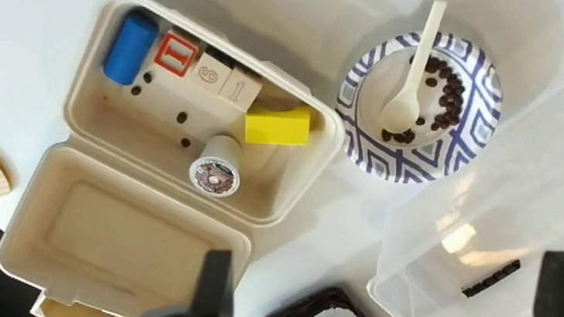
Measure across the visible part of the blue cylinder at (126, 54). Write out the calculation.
Actual span ~ 6.7 cm
Edges: (113, 82), (146, 15)
Span in the image = sqrt((146 - 113)**2 + (82 - 15)**2) = 75 px
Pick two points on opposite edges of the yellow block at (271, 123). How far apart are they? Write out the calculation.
Actual span ~ 6.2 cm
Edges: (244, 123), (310, 125)
Span in the image = sqrt((310 - 244)**2 + (125 - 123)**2) = 66 px
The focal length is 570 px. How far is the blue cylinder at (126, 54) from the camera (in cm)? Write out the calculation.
Distance from the camera = focal length * actual span / span in the image = 570 * 6.7 / 75 = 50.9 cm
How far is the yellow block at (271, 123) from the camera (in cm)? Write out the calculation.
Distance from the camera = focal length * actual span / span in the image = 570 * 6.2 / 66 = 53.5 cm
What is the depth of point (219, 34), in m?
0.476
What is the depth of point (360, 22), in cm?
50.8
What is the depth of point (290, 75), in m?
0.539
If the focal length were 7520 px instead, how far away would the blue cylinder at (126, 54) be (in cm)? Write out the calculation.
Distance from the camera = focal length * actual span / span in the image = 7520 * 6.7 / 75 = 671.8 cm
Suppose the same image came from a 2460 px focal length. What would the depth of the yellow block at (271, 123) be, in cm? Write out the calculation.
Distance from the camera = focal length * actual span / span in the image = 2460 * 6.2 / 66 = 231.1 cm
